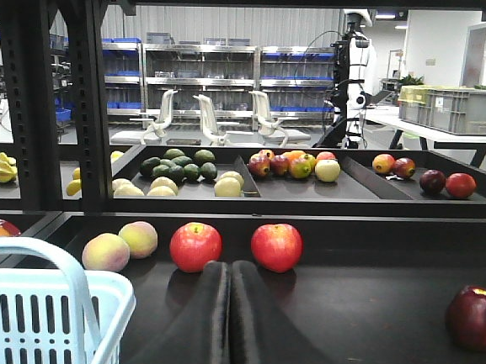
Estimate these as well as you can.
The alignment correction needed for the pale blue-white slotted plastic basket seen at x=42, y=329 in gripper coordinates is 198 mm left and 236 mm down.
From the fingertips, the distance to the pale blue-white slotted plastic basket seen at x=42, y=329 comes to 410 mm.
